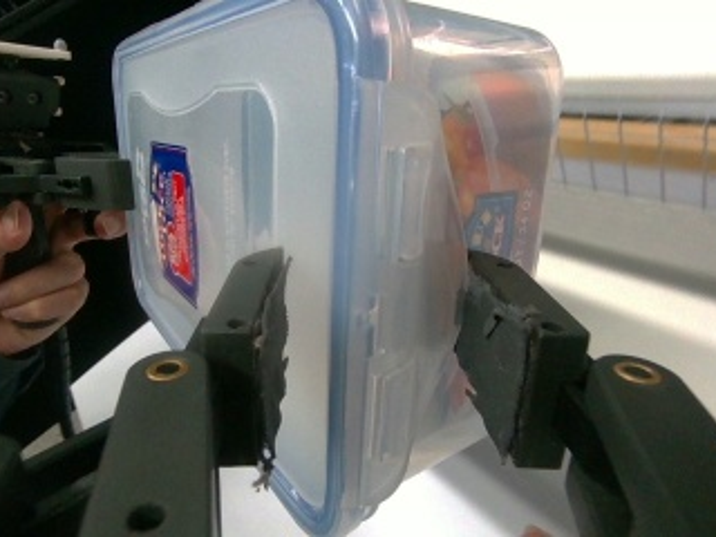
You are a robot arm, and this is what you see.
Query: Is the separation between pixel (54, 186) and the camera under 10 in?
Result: Yes
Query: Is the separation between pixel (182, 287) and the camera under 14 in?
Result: Yes
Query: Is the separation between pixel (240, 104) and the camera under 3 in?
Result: No
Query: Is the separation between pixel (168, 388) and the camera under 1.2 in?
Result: No
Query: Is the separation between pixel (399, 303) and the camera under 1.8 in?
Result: No
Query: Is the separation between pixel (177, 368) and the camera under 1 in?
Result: No
